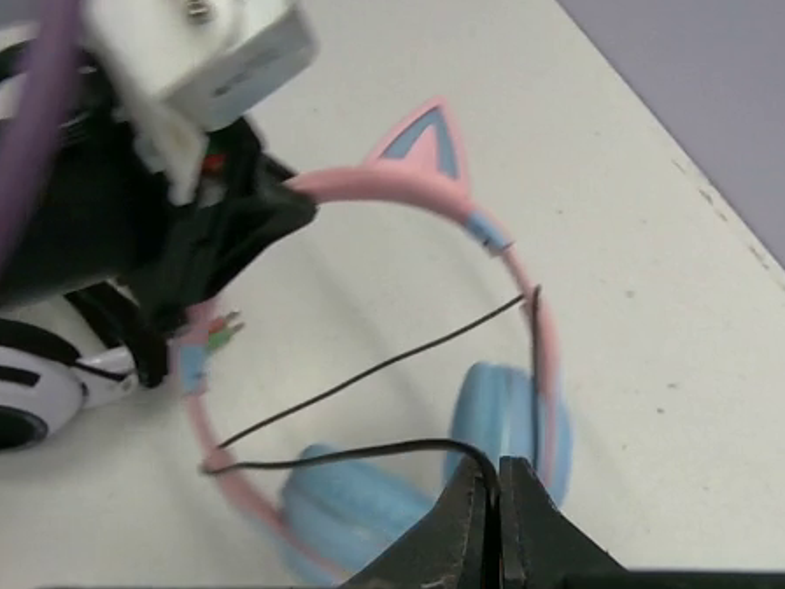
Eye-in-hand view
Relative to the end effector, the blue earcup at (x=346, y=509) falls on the left.
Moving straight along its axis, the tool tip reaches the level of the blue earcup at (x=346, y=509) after 7.6 cm.
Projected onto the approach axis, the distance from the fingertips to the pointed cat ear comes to 21.0 cm.
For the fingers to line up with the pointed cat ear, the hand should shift 3.1 cm to the left.
